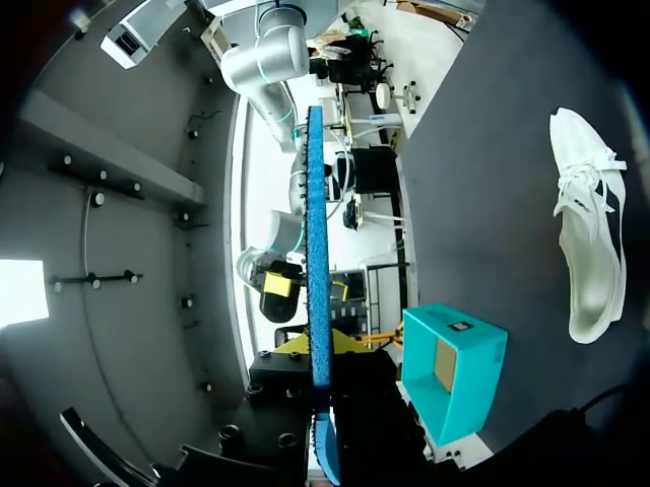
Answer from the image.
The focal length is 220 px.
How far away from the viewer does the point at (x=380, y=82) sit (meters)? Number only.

2.68

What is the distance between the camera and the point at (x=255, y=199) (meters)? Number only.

3.28

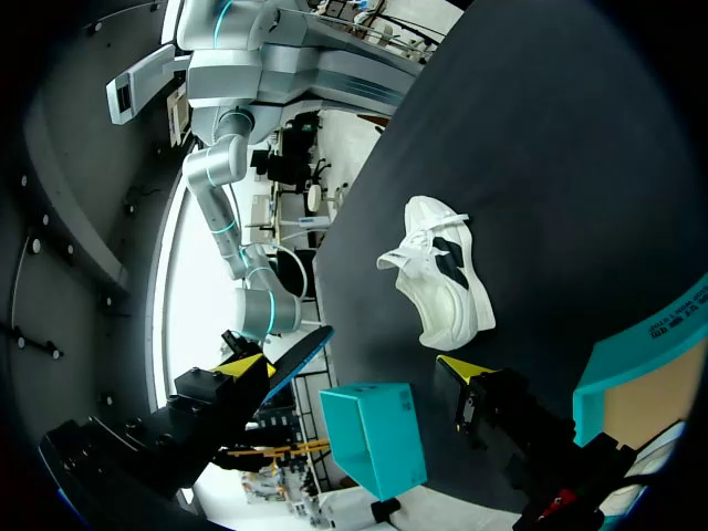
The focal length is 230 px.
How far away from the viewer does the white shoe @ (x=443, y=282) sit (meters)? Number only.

0.32

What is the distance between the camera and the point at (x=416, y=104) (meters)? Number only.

0.45

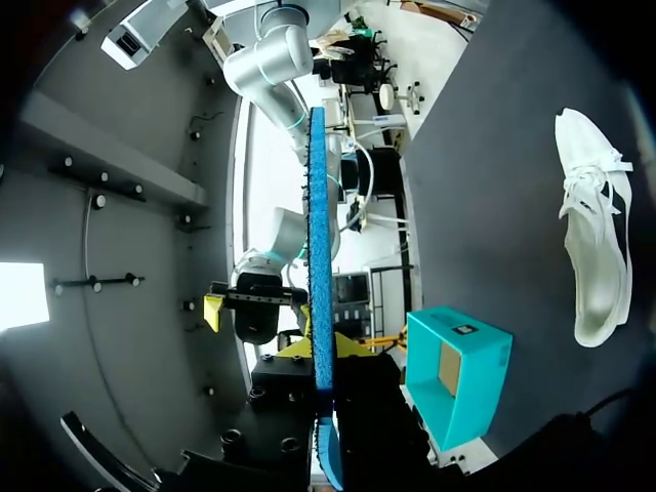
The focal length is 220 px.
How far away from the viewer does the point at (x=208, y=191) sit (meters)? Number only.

2.99

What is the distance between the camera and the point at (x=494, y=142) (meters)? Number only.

0.31

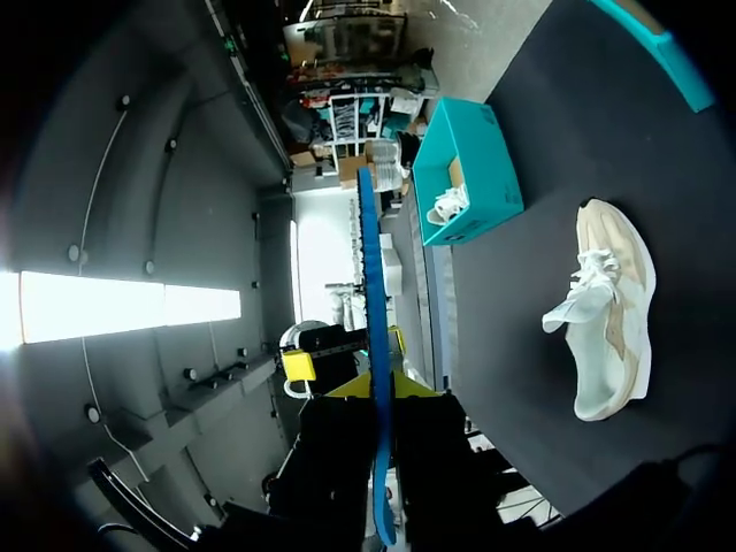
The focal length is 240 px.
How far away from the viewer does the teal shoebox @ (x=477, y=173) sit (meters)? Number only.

0.42

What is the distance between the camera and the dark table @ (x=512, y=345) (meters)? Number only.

0.53

